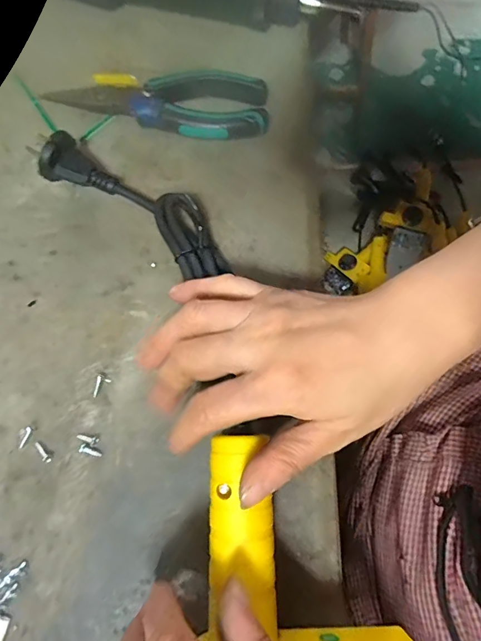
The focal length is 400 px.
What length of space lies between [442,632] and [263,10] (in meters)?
0.475

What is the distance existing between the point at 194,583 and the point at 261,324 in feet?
0.504

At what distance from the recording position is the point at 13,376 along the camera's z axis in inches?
9.90

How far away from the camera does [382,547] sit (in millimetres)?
357

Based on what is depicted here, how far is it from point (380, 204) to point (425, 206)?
161 millimetres

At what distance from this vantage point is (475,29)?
4.543 feet

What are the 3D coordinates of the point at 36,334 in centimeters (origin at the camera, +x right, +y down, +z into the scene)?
(-13.1, 0.9, 25.8)

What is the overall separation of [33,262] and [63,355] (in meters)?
0.069

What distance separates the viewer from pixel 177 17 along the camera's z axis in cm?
32.3

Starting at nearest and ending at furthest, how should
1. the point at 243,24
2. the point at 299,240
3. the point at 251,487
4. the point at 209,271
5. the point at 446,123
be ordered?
the point at 251,487
the point at 209,271
the point at 299,240
the point at 243,24
the point at 446,123

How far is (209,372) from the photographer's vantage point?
0.199m

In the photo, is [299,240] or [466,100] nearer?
[299,240]

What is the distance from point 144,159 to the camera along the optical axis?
0.961ft

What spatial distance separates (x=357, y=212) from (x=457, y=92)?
602 millimetres

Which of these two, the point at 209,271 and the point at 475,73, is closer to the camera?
the point at 209,271

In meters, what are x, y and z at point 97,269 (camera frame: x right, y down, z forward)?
(-0.096, -0.034, 0.269)

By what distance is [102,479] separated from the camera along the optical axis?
0.771 ft

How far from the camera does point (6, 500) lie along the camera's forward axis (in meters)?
0.232

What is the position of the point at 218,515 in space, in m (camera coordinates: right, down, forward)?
(-0.011, 0.097, 0.199)

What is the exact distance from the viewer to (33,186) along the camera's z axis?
285mm

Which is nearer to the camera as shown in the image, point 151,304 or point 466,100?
point 151,304

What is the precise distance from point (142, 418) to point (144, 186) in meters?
0.162

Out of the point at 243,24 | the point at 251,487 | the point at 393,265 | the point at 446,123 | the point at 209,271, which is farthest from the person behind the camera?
the point at 446,123
